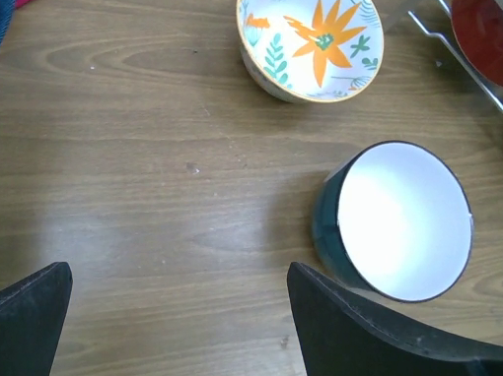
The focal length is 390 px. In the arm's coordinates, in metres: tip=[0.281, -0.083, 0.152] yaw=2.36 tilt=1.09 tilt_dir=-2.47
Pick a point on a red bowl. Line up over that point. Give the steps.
Red bowl: pixel (478, 20)
Where the gripper would land: (142, 287)
Error right in the picture ≈ 0.252 m
Error up in the picture ≈ 0.209 m
Picture right, in the arm's axes = (cos(yaw), sin(yaw)) = (cos(2.36), sin(2.36)) = (-0.710, 0.704)
Picture up, in the arm's axes = (-sin(yaw), cos(yaw)) = (-0.704, -0.710)
Move = error right · picture right + error up · picture up = 0.252 · (-0.710, 0.704) + 0.209 · (-0.704, -0.710) = (-0.326, 0.029) m
Goal = tip + move = (0.281, -0.083) + (-0.326, 0.029) = (-0.045, -0.054) m
Distance to move = √((-0.326)² + 0.029²) = 0.327 m
Lined up already (within 0.02 m)? 0.327 ≥ 0.02, so no
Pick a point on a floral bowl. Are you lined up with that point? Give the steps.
Floral bowl: pixel (312, 36)
Where the gripper would land: (142, 287)
Error right in the picture ≈ 0.136 m
Error up in the picture ≈ 0.212 m
Picture right, in the arm's axes = (cos(yaw), sin(yaw)) = (cos(2.36), sin(2.36)) = (-0.710, 0.704)
Picture up, in the arm's axes = (-sin(yaw), cos(yaw)) = (-0.704, -0.710)
Move = error right · picture right + error up · picture up = 0.136 · (-0.710, 0.704) + 0.212 · (-0.704, -0.710) = (-0.246, -0.055) m
Goal = tip + move = (0.281, -0.083) + (-0.246, -0.055) = (0.035, -0.138) m
Distance to move = √((-0.246)² + (-0.055)²) = 0.252 m
Lined up (within 0.02 m)? 0.252 ≥ 0.02, so no
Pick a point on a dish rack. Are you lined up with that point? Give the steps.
Dish rack: pixel (489, 89)
Where the gripper would land: (142, 287)
Error right in the picture ≈ 0.298 m
Error up in the picture ≈ 0.175 m
Picture right, in the arm's axes = (cos(yaw), sin(yaw)) = (cos(2.36), sin(2.36)) = (-0.710, 0.704)
Picture up, in the arm's axes = (-sin(yaw), cos(yaw)) = (-0.704, -0.710)
Move = error right · picture right + error up · picture up = 0.298 · (-0.710, 0.704) + 0.175 · (-0.704, -0.710) = (-0.335, 0.086) m
Goal = tip + move = (0.281, -0.083) + (-0.335, 0.086) = (-0.054, 0.003) m
Distance to move = √((-0.335)² + 0.086²) = 0.346 m
Lined up (within 0.02 m)? 0.346 ≥ 0.02, so no
